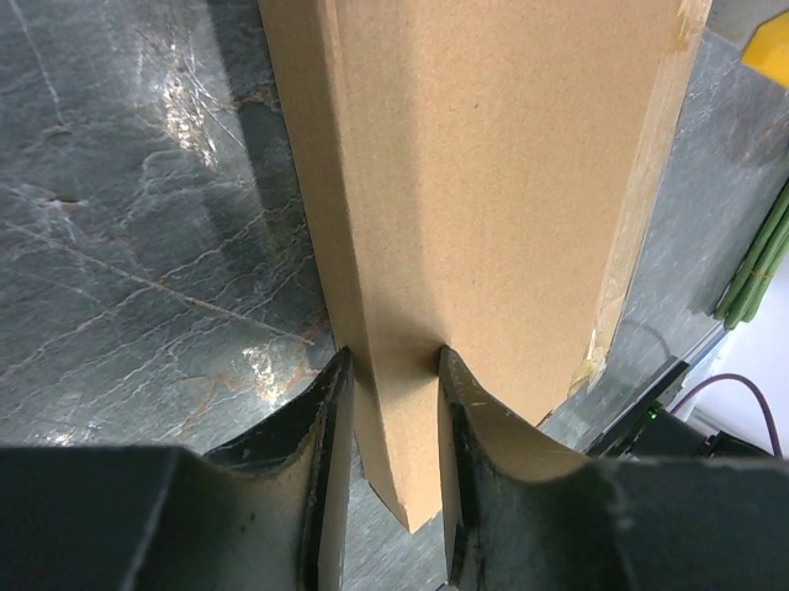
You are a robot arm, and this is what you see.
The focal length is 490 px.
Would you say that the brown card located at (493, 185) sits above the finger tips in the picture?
yes

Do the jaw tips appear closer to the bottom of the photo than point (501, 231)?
yes

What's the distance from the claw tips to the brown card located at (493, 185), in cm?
6.0 centimeters

